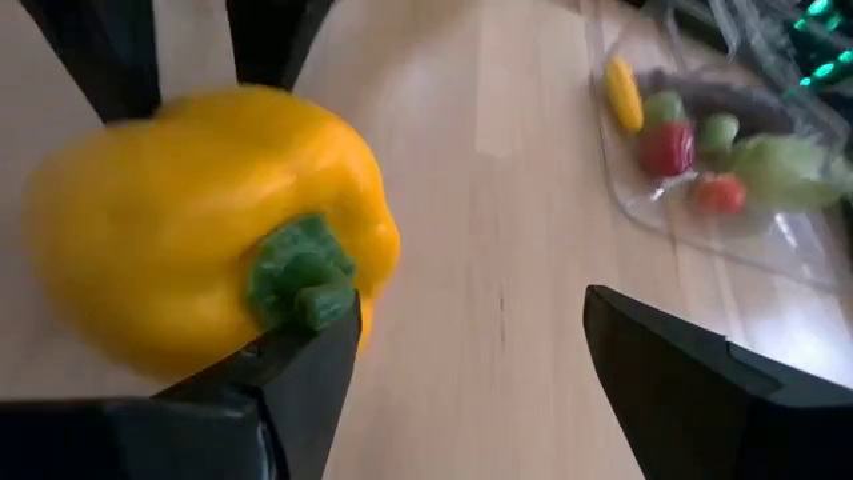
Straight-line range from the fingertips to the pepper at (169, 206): 7 centimetres.
